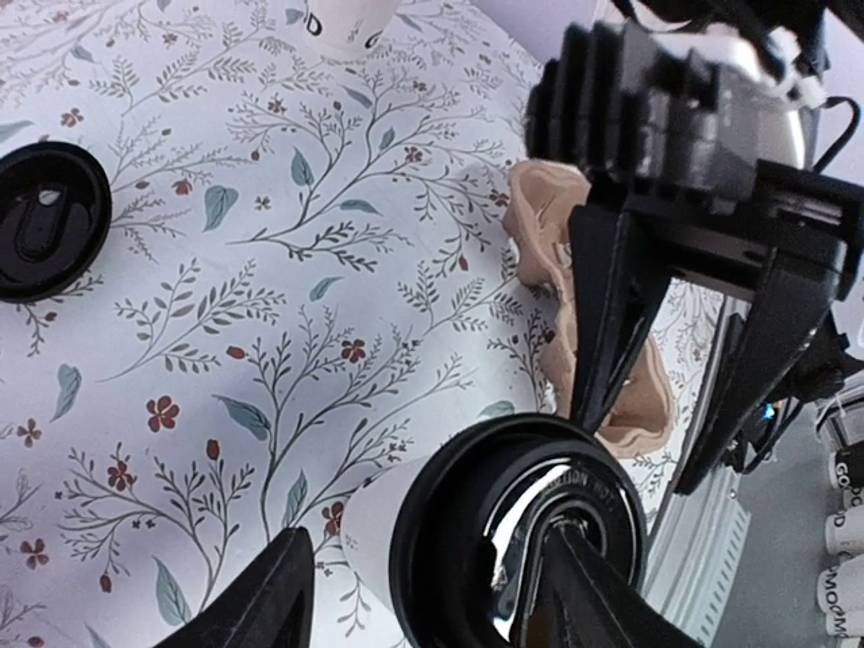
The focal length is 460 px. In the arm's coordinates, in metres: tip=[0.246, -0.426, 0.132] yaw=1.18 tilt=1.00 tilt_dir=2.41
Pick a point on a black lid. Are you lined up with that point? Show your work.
Black lid: at (56, 189)
Where the gripper would land, going straight down: (399, 547)
Offset right in the image ≈ -0.167 m
Offset up in the image ≈ 0.149 m
Image right, in the arm's axes = (cos(yaw), sin(yaw)) = (cos(1.18), sin(1.18)) = (0.381, 0.925)
Image up, in the arm's axes = (-sin(yaw), cos(yaw)) = (-0.925, 0.381)
Move = offset right * image right + offset up * image up = -0.167 * (0.381, 0.925) + 0.149 * (-0.925, 0.381) = (-0.201, -0.098) m
Goal = tip + move = (0.246, -0.426) + (-0.201, -0.098) = (0.045, -0.524) m
Length of the move = sqrt((-0.201)^2 + (-0.098)^2) = 0.224 m
Lined up (within 0.02 m)? 0.224 >= 0.02, so no
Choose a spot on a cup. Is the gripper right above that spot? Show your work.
Cup: at (343, 27)
Where the gripper would land, going straight down: (399, 547)
Offset right in the image ≈ -0.031 m
Offset up in the image ≈ 0.338 m
Image right, in the arm's axes = (cos(yaw), sin(yaw)) = (cos(1.18), sin(1.18)) = (0.381, 0.925)
Image up, in the arm's axes = (-sin(yaw), cos(yaw)) = (-0.925, 0.381)
Move = offset right * image right + offset up * image up = -0.031 * (0.381, 0.925) + 0.338 * (-0.925, 0.381) = (-0.324, 0.100) m
Goal = tip + move = (0.246, -0.426) + (-0.324, 0.100) = (-0.078, -0.326) m
Length of the move = sqrt((-0.324)^2 + 0.100^2) = 0.339 m
Lined up (within 0.02 m)? 0.339 >= 0.02, so no
